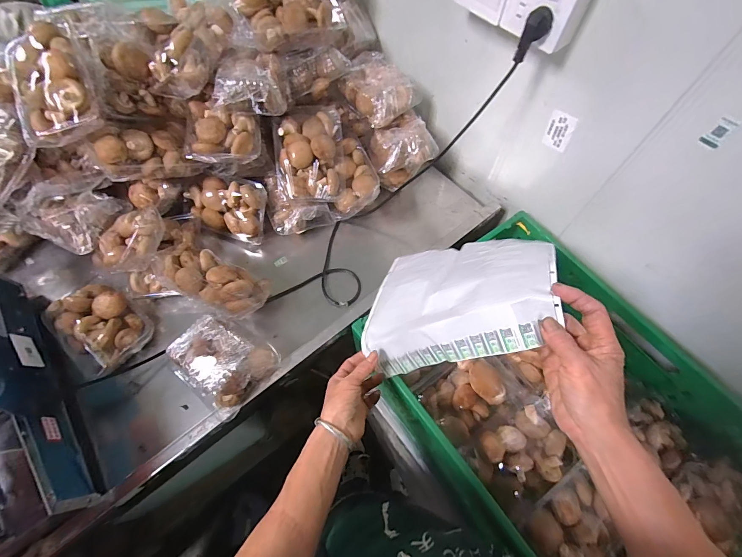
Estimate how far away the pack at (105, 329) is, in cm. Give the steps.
Endpoints: (71, 292), (123, 363)
True span ≈ 14.7 cm
Span in pixels = √((123 − 71)² + (363 − 292)²) = 88 px
Focal length ≈ 340 px
Depth = focal length × true span / span in pixels = 340 × 14.7 / 88 = 56.8 cm
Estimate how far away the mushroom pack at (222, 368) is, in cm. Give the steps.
Endpoints: (189, 326), (253, 390)
True span ≈ 13.5 cm
Span in pixels = √((253 − 189)² + (390 − 326)²) = 91 px
Depth = focal length × true span / span in pixels = 340 × 13.5 / 91 = 50.4 cm
